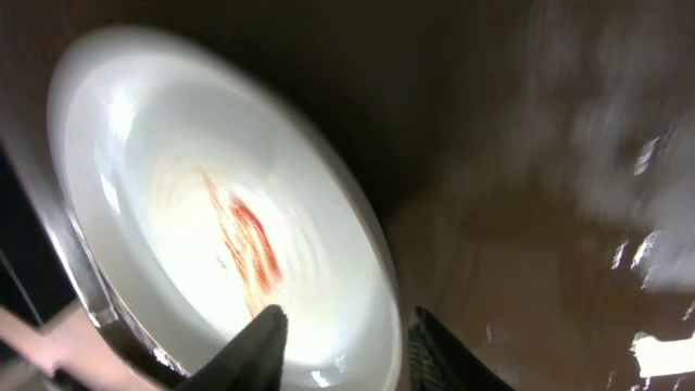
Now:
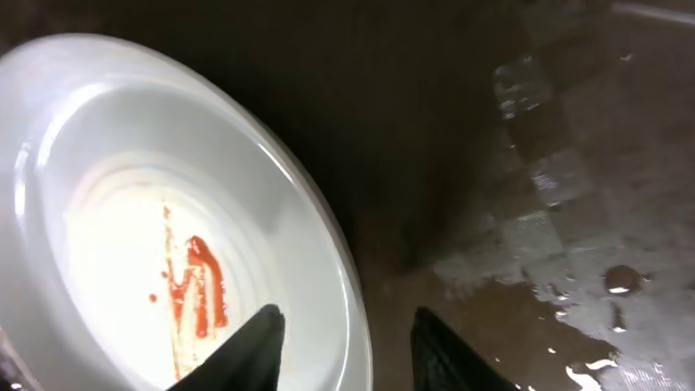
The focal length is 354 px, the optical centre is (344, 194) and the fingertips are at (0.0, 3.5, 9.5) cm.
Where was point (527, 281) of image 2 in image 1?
[533, 174]
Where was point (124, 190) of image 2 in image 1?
[181, 183]
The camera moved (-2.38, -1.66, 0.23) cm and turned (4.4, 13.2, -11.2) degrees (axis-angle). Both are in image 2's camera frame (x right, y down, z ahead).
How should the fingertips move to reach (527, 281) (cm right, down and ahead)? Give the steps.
Match in image 1: (533, 174)
Lens distortion: small
With the camera's turn undone = (533, 174) rotated by (-4.4, -13.2, 11.2) degrees = (437, 228)
Shift in x = 437 − 527 = -90 px
Pixels from centre = 437 − 344 = 93 px
Depth = (focal length × move right − pixels from centre × move ahead) / shift = (354 × (-2.38) − 93 × 0.23) / (-90) = (-842.52 − 21.39) / (-90) = -863.91 / (-90) = 9.6 cm
Right of the camera = (x − centre x) × depth / focal length = (527 − 344) × 9.6 / 354 = 5.0 cm
Down from the camera = (y − centre y) × depth / focal length = (281 − 194) × 9.6 / 354 = 2.4 cm
Offset = (right, down, depth) − fingertips = (5.0, 2.4, 9.6) − (0.0, 3.5, 9.5) = (5.0, -1.1, 0.1) cm
Between the fingers? no
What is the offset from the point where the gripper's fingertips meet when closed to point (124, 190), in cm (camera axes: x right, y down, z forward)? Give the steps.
Match in image 1: (181, 183)
Lens distortion: small
With the camera's turn undone = (181, 183) rotated by (-4.4, -13.2, 11.2) degrees = (73, 166)
Shift in x = 73 − 124 = -51 px
Pixels from centre = 73 − 344 = -271 px
Depth = (focal length × move right − pixels from centre × move ahead) / shift = (354 × (-2.38) − (-271) × 0.23) / (-51) = (-842.52 − (-62.33)) / (-51) = -780.19 / (-51) = 15.3 cm
Right of the camera = (x − centre x) × depth / focal length = (124 − 344) × 15.3 / 354 = -9.5 cm
Down from the camera = (y − centre y) × depth / focal length = (190 − 194) × 15.3 / 354 = -0.2 cm
Offset = (right, down, depth) − fingertips = (-9.5, -0.2, 15.3) − (0.0, 3.5, 9.5) = (-9.5, -3.7, 5.8) cm
Between the fingers? no
